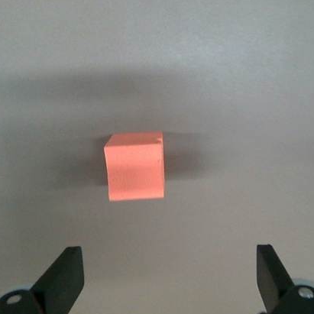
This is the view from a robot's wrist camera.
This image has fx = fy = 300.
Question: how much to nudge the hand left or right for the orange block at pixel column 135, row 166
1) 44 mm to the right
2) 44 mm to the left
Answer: 2) 44 mm to the left

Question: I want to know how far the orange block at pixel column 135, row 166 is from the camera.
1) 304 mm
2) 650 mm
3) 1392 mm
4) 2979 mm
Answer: 1) 304 mm

